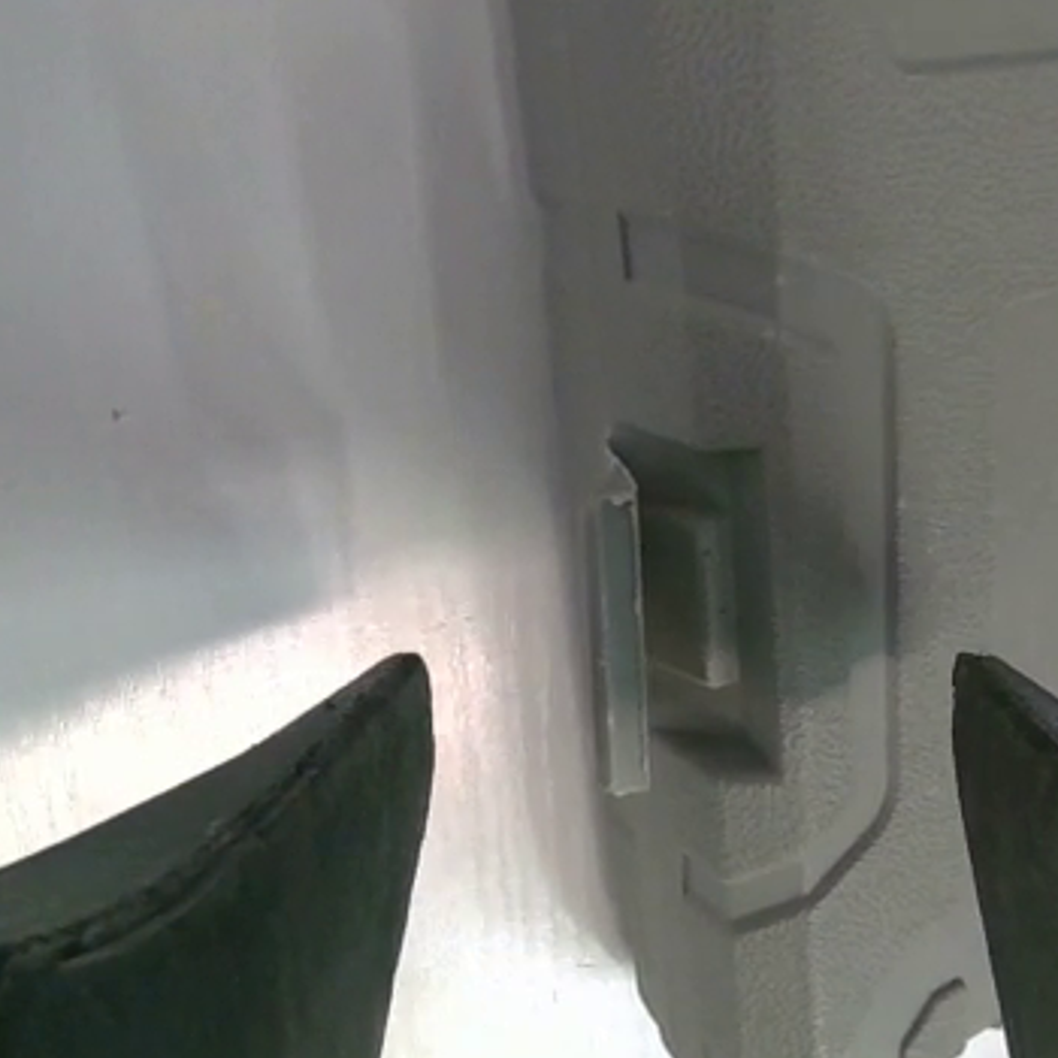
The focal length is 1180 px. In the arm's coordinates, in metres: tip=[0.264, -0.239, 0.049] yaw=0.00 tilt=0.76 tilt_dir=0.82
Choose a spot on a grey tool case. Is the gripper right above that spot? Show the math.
Grey tool case: pixel (929, 116)
Going straight down, the gripper lands at: (678, 681)
Error right in the image ≈ 0.025 m
Error up in the image ≈ 0.068 m
Image right, in the arm's axes = (cos(yaw), sin(yaw)) = (cos(0.00), sin(0.00)) = (1.000, 0.000)
Image up, in the arm's axes = (-sin(yaw), cos(yaw)) = (0.000, 1.000)
Move = error right · image right + error up · image up = 0.025 · (1.000, 0.000) + 0.068 · (0.000, 1.000) = (0.025, 0.068) m
Target = tip + move = (0.264, -0.239) + (0.025, 0.068) = (0.289, -0.171) m
Length of the move = √(0.025² + 0.068²) = 0.072 m
Lined up (within 0.02 m)? 0.072 ≥ 0.02, so no
